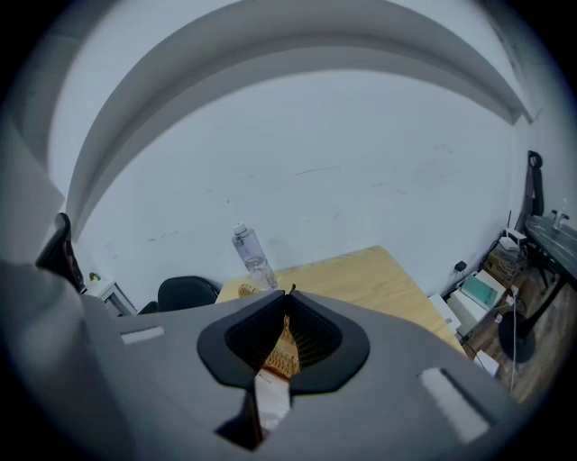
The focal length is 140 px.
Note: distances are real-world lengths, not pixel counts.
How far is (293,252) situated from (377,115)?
498mm

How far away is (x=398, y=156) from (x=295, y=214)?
1.218ft

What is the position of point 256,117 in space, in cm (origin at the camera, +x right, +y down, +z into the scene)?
(-8.9, -29.0, 30.0)

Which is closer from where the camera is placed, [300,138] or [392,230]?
[300,138]

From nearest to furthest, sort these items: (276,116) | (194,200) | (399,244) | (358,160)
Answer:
1. (276,116)
2. (358,160)
3. (194,200)
4. (399,244)

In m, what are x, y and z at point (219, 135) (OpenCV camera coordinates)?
(-0.198, -0.255, 0.315)

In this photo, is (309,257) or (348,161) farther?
(309,257)

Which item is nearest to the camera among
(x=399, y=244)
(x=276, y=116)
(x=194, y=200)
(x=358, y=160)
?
(x=276, y=116)

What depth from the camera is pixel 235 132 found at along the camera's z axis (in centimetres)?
31.5

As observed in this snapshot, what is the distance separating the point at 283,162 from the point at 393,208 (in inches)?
14.92

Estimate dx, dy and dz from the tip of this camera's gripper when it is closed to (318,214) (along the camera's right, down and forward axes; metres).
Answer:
(0.092, -0.087, 0.292)

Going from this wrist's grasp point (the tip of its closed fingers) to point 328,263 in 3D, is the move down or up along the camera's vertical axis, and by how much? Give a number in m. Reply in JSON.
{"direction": "down", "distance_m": 0.072}

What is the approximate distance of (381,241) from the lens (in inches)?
16.91

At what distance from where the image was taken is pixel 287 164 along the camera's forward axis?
1.141 feet

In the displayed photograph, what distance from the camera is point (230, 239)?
0.433 metres

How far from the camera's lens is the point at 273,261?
46.2cm

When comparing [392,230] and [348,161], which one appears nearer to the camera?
[348,161]

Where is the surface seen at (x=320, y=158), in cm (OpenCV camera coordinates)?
(8.2, -18.1, 34.1)

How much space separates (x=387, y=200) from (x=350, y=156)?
0.610 feet

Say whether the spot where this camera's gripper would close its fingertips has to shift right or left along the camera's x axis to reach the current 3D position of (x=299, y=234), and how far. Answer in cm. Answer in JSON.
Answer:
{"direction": "right", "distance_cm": 3.7}

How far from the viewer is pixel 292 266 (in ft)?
1.536

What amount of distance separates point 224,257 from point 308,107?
54.6 cm

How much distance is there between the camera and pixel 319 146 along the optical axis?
0.328 m

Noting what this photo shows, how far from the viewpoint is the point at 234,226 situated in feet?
1.037

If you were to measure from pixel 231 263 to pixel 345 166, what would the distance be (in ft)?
1.629

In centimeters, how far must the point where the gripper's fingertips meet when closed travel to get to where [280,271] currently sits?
37.6

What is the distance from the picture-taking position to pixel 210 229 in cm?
42.0
